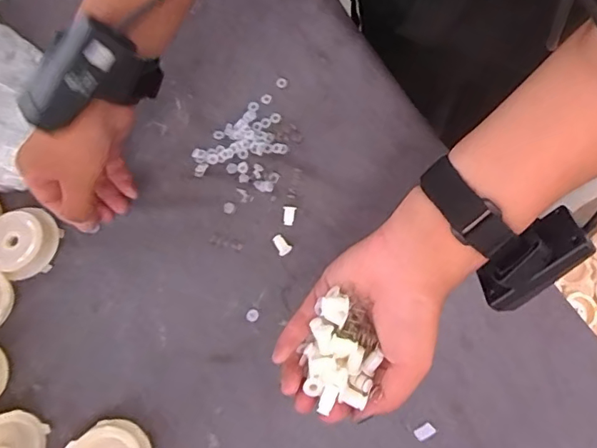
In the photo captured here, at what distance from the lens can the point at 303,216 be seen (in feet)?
1.446

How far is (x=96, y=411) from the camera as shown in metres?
0.436

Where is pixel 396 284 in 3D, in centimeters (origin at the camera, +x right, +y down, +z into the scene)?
(5.8, 3.4, 29.8)

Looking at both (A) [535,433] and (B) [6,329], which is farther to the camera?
(B) [6,329]

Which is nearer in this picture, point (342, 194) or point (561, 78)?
point (561, 78)

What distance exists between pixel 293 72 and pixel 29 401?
33.9cm

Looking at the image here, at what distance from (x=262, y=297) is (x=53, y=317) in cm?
16.8

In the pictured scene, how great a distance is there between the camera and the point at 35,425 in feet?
1.433

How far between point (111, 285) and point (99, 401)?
8.7 cm

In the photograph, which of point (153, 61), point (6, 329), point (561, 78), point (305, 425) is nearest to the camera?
point (561, 78)

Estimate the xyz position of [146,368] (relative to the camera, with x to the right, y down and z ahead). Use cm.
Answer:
(-11.4, 10.8, 43.9)

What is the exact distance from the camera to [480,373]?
1.312 feet

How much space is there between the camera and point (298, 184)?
1.458 feet

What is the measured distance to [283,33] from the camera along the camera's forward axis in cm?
48.1

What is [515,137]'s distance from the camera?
25.7 cm

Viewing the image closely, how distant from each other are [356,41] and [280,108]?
0.096 m

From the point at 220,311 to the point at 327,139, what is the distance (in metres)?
0.168

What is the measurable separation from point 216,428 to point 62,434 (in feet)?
0.375

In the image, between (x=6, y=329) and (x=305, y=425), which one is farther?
(x=6, y=329)

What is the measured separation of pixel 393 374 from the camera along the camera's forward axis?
308 mm

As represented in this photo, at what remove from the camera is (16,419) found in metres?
0.426

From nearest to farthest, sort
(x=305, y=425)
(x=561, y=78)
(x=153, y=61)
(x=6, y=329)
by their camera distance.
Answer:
(x=561, y=78) → (x=153, y=61) → (x=305, y=425) → (x=6, y=329)

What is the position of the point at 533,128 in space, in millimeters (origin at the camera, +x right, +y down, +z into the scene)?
(124, -50, 251)
